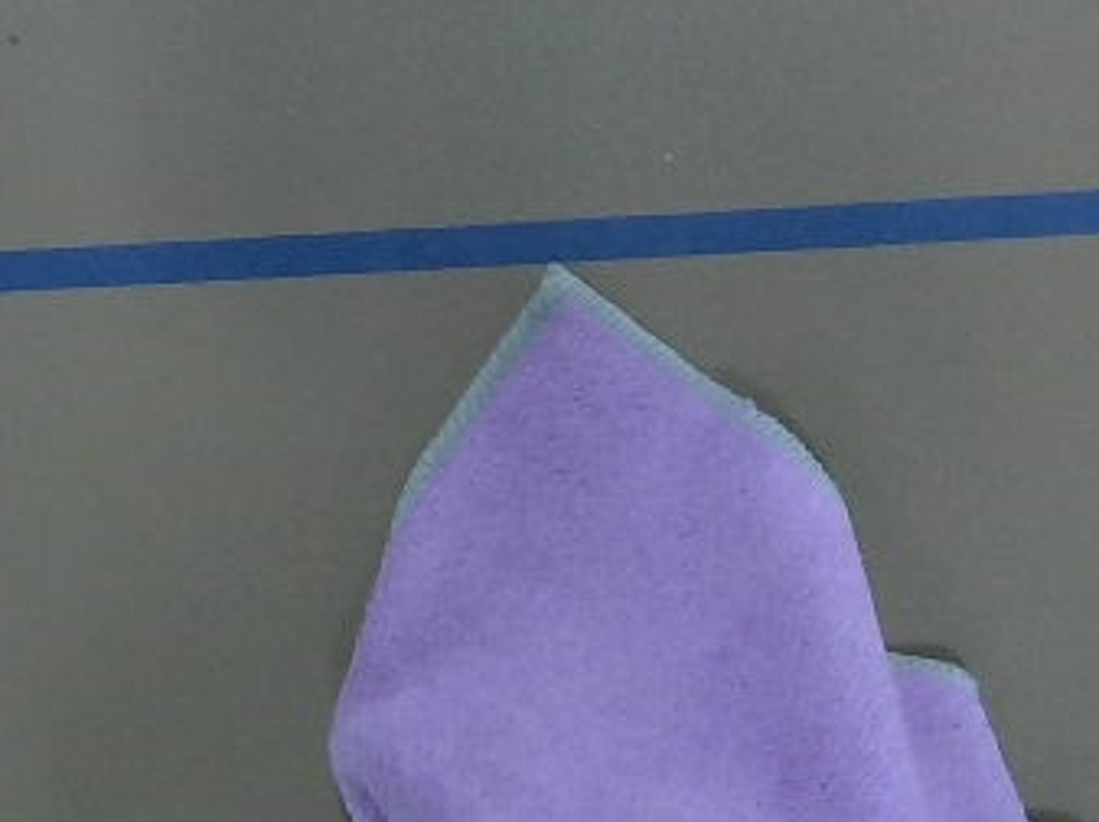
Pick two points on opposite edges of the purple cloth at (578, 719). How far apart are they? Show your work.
Actual size ≈ 14.5 cm
Opposite edges: (337, 719), (986, 719)
Size in the image = 986 - 337 = 649 px
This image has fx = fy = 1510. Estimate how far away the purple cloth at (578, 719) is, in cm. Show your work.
Distance = focal length * actual size / size in the image = 1510 * 14.5 / 649 = 33.7 cm
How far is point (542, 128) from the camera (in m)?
0.355
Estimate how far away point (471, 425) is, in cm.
35.5
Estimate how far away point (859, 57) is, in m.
0.348
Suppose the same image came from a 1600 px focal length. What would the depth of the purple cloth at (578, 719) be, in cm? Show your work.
Distance = focal length * actual size / size in the image = 1600 * 14.5 / 649 = 35.7 cm
